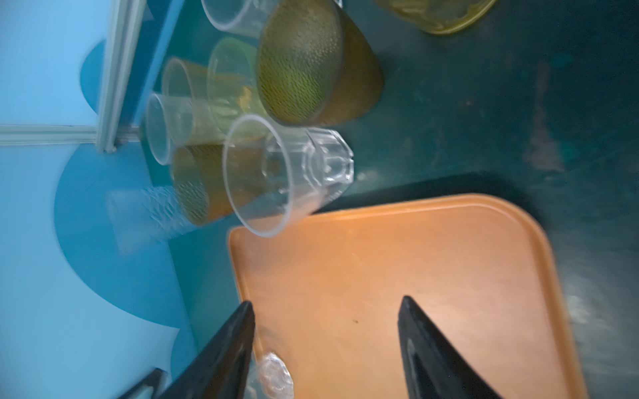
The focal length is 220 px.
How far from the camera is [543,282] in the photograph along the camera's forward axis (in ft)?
0.441

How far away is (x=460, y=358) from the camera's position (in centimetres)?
6.4

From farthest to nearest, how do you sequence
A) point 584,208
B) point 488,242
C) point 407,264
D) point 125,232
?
point 125,232 → point 407,264 → point 488,242 → point 584,208

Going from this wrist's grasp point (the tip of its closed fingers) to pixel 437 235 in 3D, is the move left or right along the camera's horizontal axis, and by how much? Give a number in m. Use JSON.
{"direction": "right", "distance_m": 0.089}

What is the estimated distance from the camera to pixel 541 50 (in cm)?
12.5

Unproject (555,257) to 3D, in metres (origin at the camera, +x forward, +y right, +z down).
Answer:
(0.133, 0.140, 0.042)

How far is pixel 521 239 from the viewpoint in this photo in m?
0.139

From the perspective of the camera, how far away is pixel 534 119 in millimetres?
130

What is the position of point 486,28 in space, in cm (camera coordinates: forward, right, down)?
(13.8, 10.2, -8.9)

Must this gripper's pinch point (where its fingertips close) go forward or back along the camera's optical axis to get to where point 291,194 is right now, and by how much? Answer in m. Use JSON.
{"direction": "forward", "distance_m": 0.050}

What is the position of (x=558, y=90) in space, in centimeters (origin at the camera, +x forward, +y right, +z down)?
(12.3, 13.0, -4.7)

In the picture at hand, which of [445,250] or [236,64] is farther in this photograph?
[236,64]

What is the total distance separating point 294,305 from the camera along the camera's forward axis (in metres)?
0.296

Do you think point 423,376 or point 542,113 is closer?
point 423,376

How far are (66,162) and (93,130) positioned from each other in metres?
0.096

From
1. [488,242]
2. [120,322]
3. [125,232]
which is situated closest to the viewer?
[488,242]

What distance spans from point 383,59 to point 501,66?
79mm

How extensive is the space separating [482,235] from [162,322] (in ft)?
2.580

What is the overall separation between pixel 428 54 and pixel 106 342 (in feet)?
2.761

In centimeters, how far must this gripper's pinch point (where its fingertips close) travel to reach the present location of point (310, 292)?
19.2

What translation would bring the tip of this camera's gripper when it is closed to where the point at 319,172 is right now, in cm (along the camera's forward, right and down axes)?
(7.8, 0.0, -5.8)

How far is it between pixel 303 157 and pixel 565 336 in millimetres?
184

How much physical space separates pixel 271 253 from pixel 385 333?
0.170 m

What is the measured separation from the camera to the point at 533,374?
145mm

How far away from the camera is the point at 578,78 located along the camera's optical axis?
0.386ft

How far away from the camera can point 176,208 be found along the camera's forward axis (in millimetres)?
318
